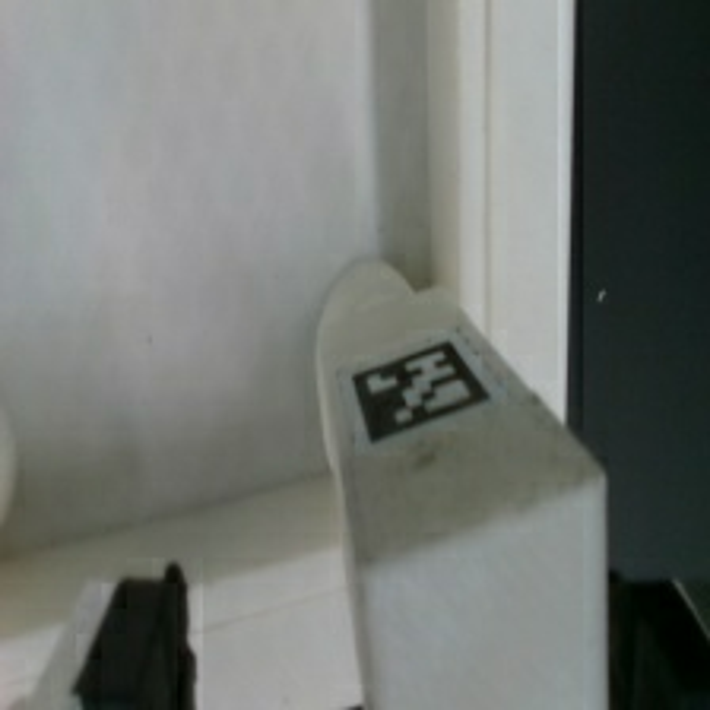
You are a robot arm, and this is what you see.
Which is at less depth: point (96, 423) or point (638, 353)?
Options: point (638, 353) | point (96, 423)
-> point (96, 423)
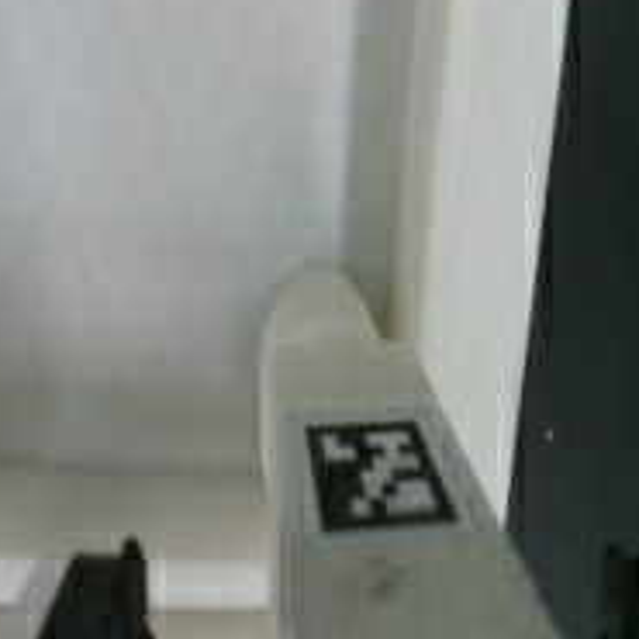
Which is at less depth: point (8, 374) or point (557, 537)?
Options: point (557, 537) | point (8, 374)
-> point (8, 374)
